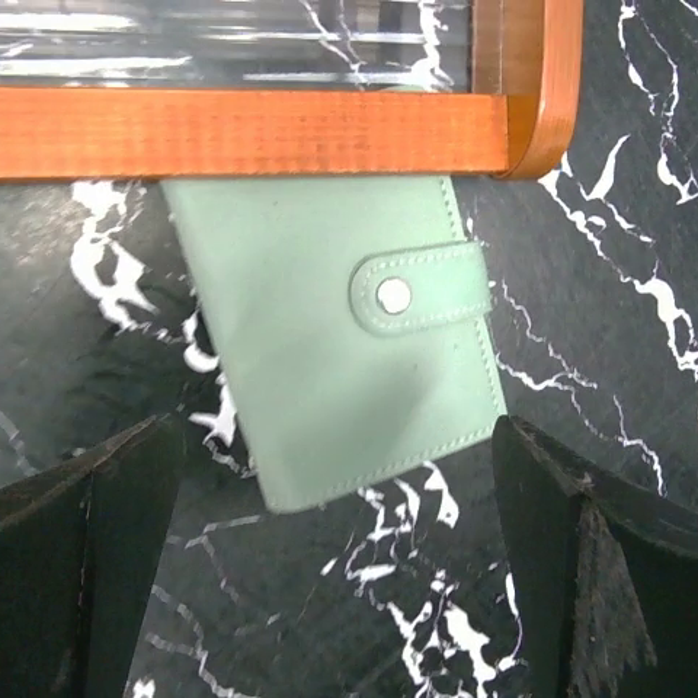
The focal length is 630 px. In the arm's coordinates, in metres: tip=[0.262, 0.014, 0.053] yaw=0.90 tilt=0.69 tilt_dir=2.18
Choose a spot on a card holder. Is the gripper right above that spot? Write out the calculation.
Card holder: pixel (345, 335)
Spot straight below the gripper: (312, 396)
Gap right in the picture ≈ 0.010 m
Gap up in the picture ≈ 0.017 m
Picture right, in the arm's axes = (cos(yaw), sin(yaw)) = (cos(0.90), sin(0.90)) = (0.622, 0.783)
Picture up, in the arm's axes = (-sin(yaw), cos(yaw)) = (-0.783, 0.622)
Move = gap right × picture right + gap up × picture up = 0.010 × (0.622, 0.783) + 0.017 × (-0.783, 0.622) = (-0.007, 0.018) m
Target = tip + move = (0.262, 0.014) + (-0.007, 0.018) = (0.255, 0.032) m
Length of the move = √((-0.007)² + 0.018²) = 0.019 m
Lined up (within 0.02 m)? 0.019 < 0.02, so yes
